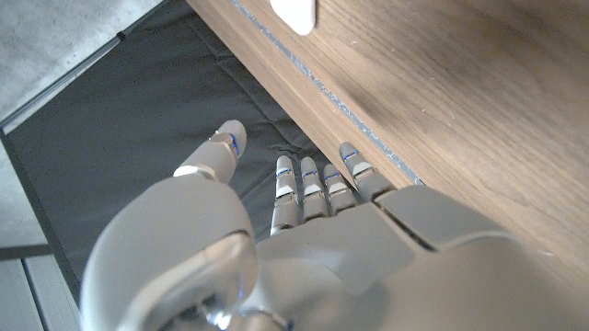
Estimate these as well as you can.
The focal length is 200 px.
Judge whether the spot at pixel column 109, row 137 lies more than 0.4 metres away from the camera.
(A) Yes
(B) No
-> (A)
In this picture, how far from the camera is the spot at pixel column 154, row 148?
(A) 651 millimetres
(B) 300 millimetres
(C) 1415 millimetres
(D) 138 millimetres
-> (A)
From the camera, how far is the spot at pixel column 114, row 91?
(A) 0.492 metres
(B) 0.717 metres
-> (B)
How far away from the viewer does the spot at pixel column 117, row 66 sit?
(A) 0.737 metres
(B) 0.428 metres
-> (A)
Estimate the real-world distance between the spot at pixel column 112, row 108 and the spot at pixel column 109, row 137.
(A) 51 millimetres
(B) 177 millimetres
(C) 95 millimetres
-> (C)
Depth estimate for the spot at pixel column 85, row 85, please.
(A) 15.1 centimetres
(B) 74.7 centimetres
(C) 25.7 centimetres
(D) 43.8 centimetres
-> (B)
